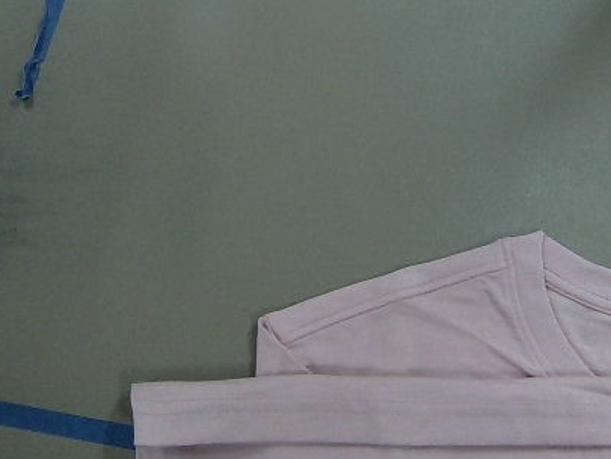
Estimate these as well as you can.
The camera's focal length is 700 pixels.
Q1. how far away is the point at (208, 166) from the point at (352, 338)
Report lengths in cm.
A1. 11.4 centimeters

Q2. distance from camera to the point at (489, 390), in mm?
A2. 347 millimeters

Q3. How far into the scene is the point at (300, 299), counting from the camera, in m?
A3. 0.352 meters

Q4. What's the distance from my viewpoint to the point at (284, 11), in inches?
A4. 15.5 inches

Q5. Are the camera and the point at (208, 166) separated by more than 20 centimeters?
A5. Yes

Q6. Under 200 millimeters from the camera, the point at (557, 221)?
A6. No

